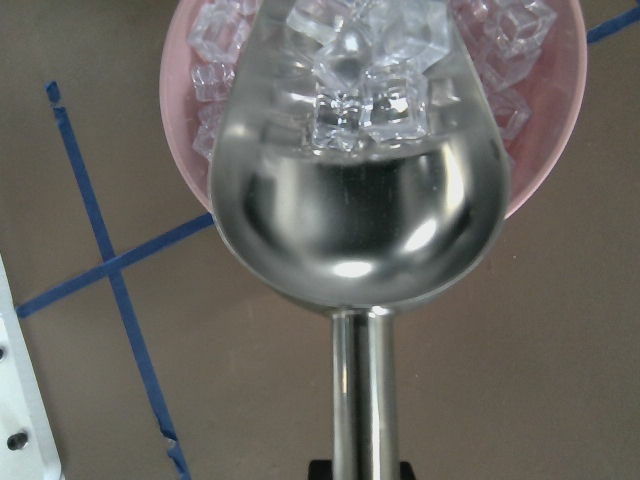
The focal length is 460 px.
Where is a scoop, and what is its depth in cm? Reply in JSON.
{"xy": [363, 234], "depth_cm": 13.6}
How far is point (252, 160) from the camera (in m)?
0.146
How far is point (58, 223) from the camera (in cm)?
34.2
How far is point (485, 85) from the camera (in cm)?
24.6
